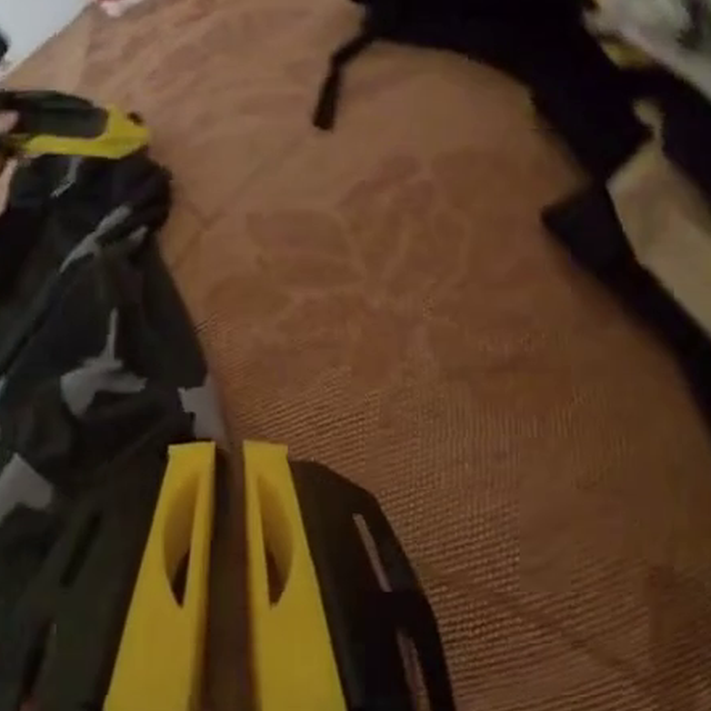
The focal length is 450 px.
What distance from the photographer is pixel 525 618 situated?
0.570ft

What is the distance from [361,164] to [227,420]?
0.218 meters

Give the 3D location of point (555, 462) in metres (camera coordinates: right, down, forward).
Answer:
(0.097, 0.045, 0.207)

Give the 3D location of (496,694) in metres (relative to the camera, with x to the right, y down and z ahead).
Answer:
(0.070, 0.135, 0.158)

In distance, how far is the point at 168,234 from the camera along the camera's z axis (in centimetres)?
36.3

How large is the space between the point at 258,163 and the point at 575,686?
1.374 feet

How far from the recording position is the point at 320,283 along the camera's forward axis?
0.963 ft

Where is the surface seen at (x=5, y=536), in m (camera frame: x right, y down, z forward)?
(-0.252, 0.126, 0.243)

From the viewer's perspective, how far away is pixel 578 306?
0.244 metres

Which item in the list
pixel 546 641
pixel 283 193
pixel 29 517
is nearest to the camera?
pixel 546 641

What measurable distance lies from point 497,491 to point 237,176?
1.067 ft

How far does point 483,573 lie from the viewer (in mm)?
188

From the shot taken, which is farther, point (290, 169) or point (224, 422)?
point (290, 169)

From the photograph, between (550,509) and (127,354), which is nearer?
(550,509)

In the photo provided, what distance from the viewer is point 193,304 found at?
1.026 feet

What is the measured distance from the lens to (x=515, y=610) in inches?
6.94

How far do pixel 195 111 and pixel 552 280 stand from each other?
438 millimetres

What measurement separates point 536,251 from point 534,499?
0.142 m

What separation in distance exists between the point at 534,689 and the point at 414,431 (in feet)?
0.436

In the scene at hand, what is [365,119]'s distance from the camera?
372 mm

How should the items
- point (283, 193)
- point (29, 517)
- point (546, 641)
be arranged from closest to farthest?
point (546, 641) < point (29, 517) < point (283, 193)

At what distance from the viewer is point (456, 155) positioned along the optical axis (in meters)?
0.321

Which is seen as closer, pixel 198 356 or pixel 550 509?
pixel 550 509
